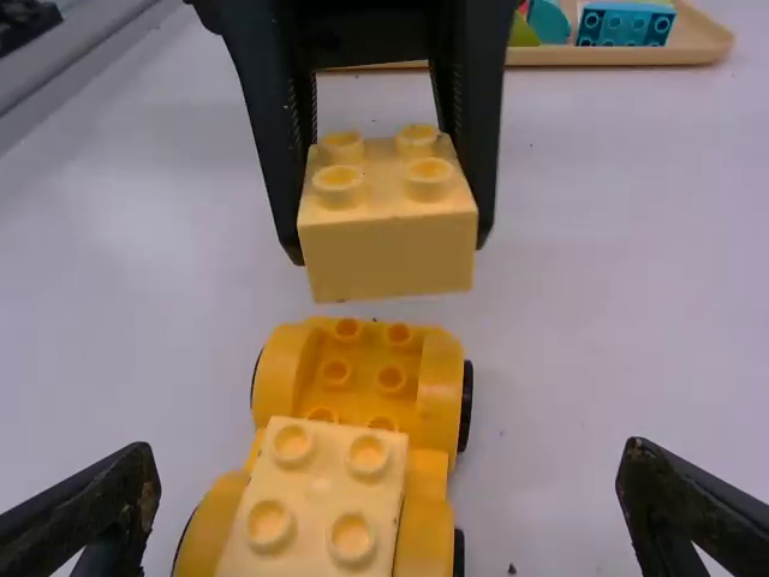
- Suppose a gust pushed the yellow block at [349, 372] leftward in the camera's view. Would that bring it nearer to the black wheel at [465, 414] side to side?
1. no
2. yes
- 1
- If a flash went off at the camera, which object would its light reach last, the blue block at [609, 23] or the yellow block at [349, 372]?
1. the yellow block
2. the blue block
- 2
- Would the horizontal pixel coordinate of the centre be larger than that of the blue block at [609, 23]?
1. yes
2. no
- 2
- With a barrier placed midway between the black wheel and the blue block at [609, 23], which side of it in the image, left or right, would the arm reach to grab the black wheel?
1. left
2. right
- 1
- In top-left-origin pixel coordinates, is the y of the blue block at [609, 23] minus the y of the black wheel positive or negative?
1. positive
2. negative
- 2
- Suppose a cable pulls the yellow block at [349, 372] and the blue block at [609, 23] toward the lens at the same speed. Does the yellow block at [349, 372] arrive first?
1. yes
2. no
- 1
